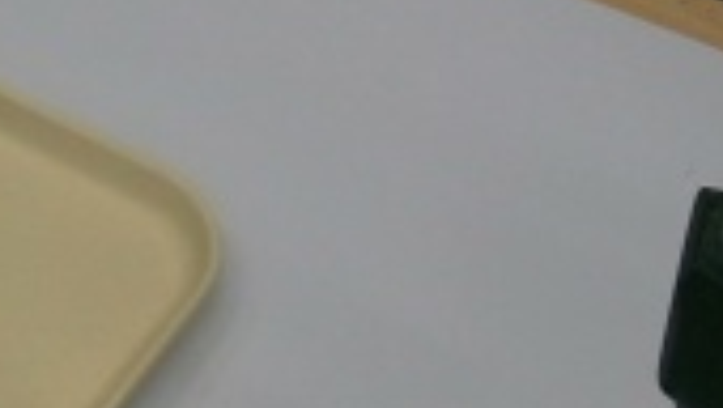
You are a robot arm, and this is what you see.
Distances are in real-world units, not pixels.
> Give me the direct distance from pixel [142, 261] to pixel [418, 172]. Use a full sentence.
Measured point to point, pixel [142, 261] and pixel [418, 172] are 10.1 cm apart.
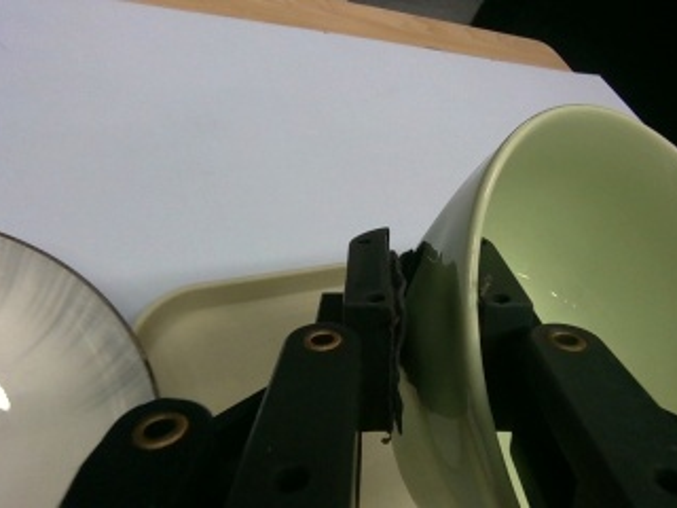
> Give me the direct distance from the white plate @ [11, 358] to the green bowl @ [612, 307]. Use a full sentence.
Measured point to point, the white plate @ [11, 358] and the green bowl @ [612, 307] are 22.4 cm apart.
